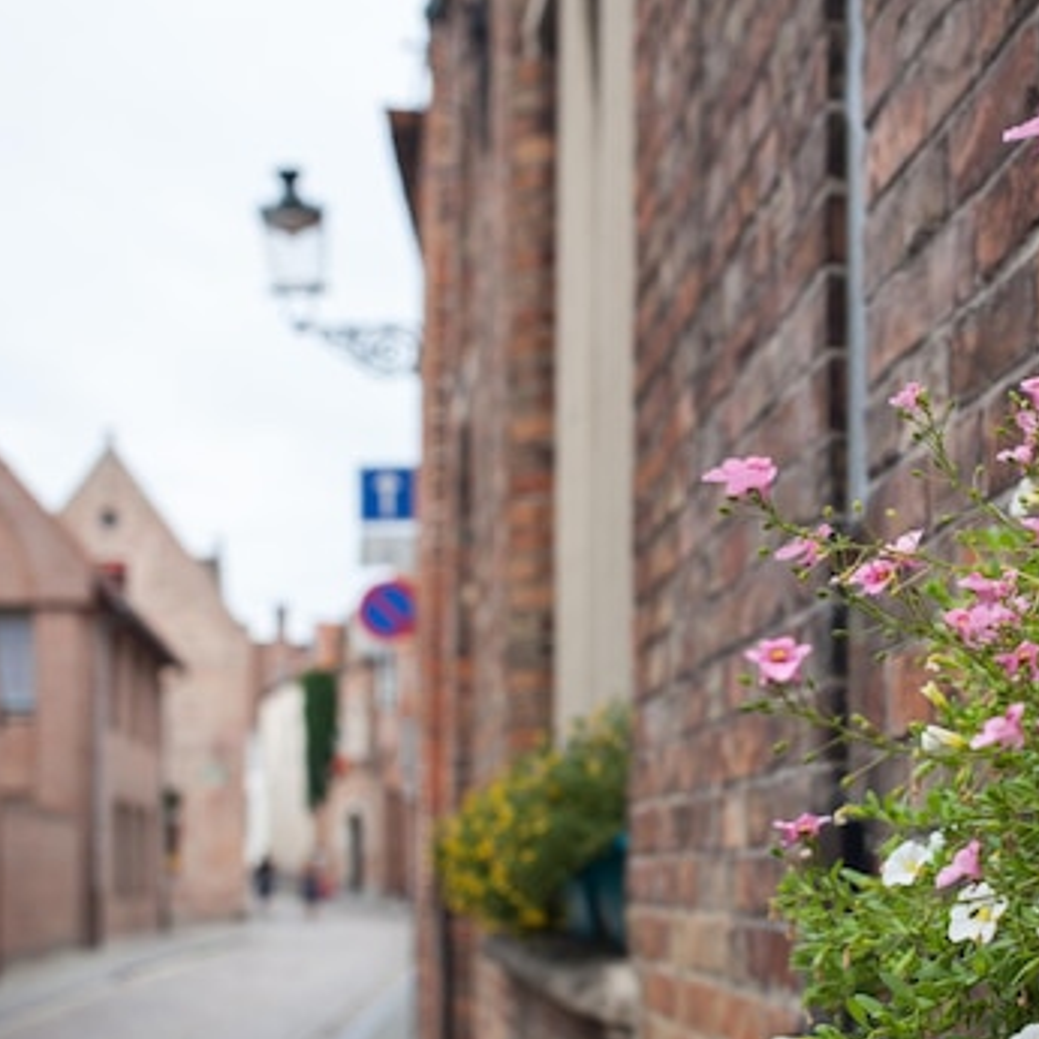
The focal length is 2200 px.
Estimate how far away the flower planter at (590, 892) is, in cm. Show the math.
Edge pixels: (618, 834), (617, 952)
Actual size ~ 27.2 cm
Size in the image = sqrt((618 - 617)**2 + (952 - 834)**2) = 118 px
Depth = focal length * actual size / size in the image = 2200 * 27.2 / 118 = 507.1 cm
